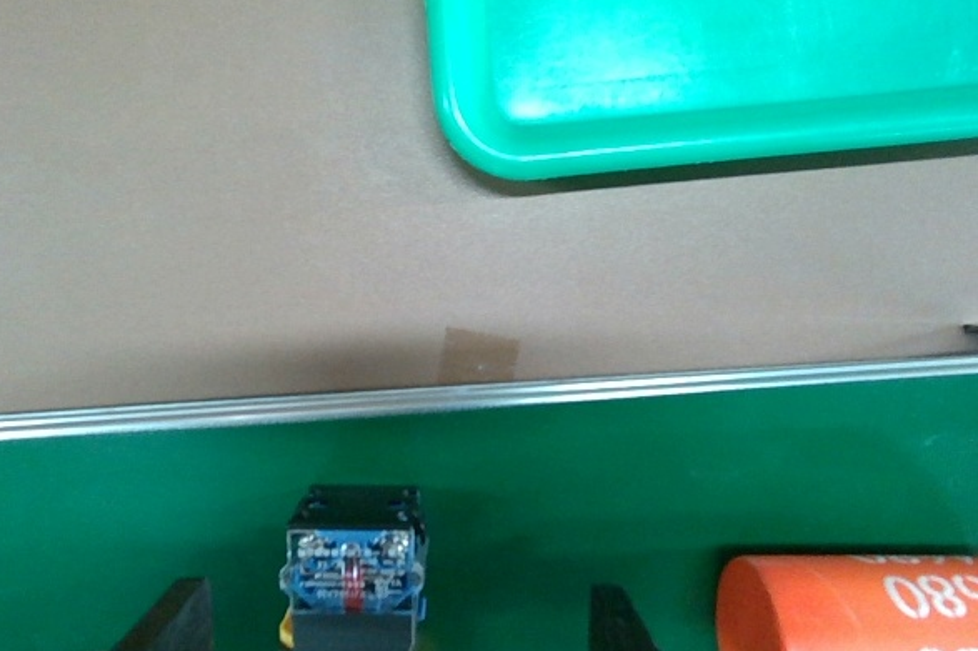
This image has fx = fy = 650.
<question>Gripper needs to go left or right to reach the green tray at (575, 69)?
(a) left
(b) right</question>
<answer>(b) right</answer>
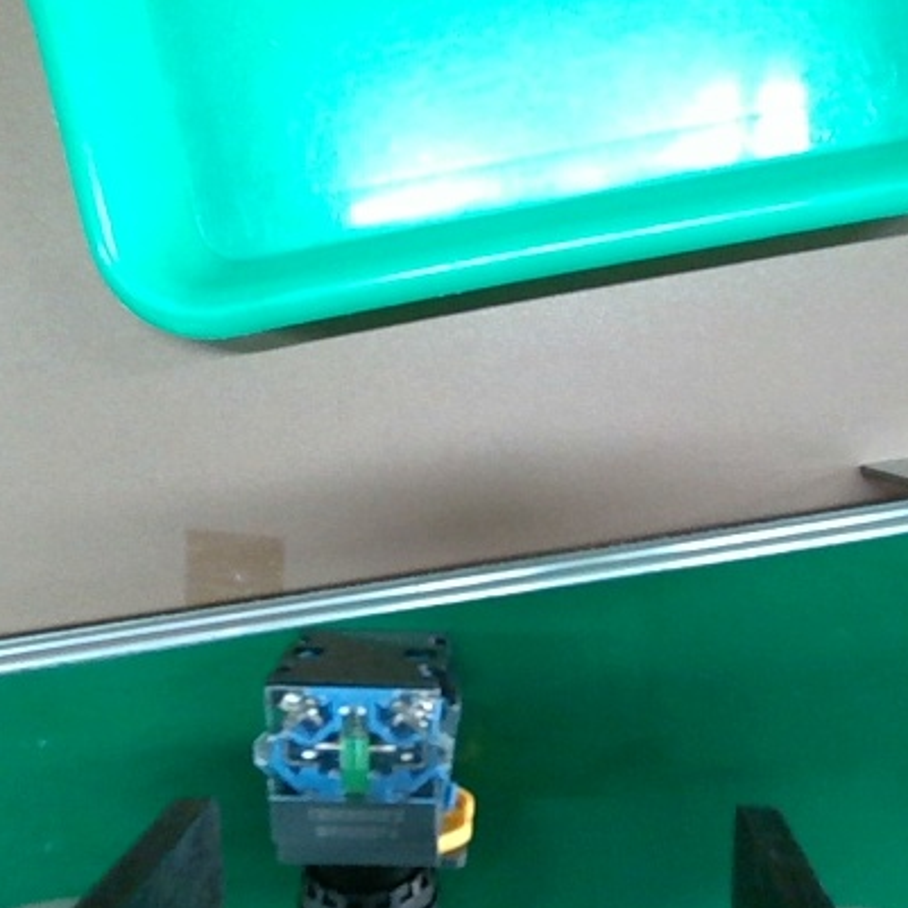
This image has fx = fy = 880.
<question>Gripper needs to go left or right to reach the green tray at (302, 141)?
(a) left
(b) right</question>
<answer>(a) left</answer>
